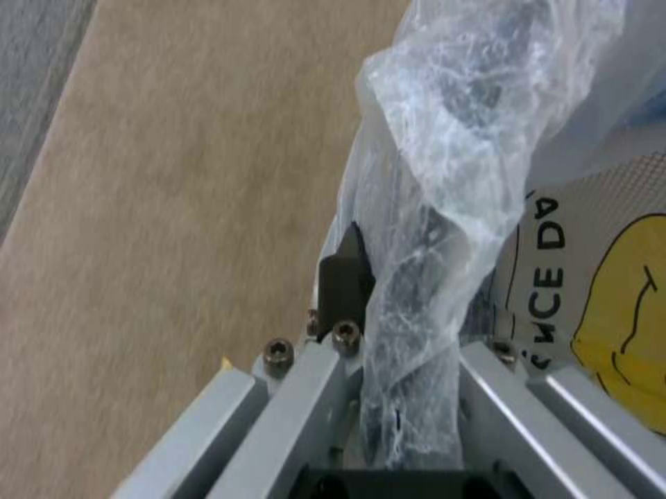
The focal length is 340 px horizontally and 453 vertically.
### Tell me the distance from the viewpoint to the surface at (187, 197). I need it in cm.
44.2 cm

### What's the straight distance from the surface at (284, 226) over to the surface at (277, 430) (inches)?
14.7 in

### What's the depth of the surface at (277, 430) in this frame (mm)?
71 mm

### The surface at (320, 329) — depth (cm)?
11.3 cm

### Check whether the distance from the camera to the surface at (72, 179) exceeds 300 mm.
yes

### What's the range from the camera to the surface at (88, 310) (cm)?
42.2 cm

